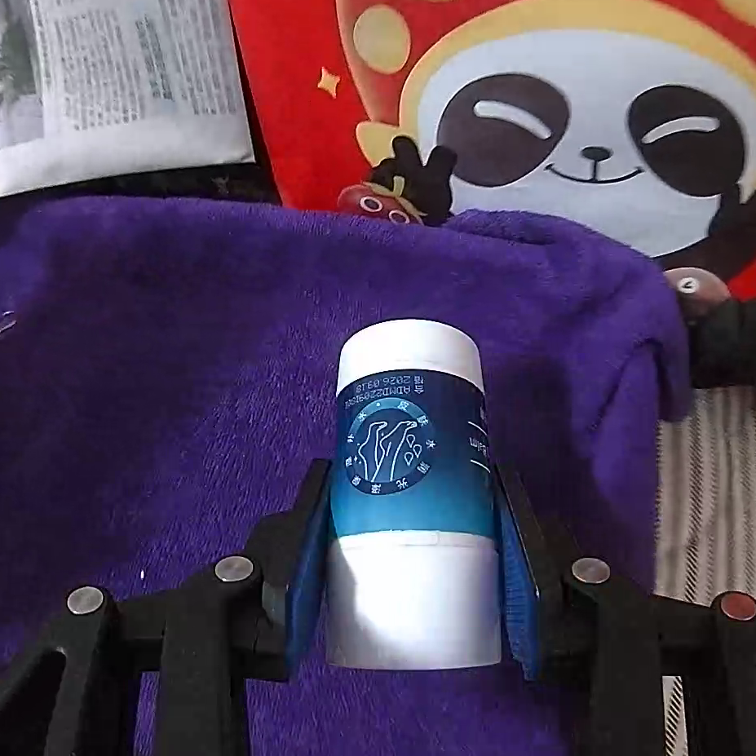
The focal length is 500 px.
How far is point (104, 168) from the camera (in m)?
0.167
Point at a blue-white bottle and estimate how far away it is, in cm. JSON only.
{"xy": [413, 493], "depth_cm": 9.0}
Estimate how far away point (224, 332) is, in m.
0.176
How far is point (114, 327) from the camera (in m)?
0.180
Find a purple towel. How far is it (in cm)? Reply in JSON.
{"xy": [158, 412], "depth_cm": 16.1}
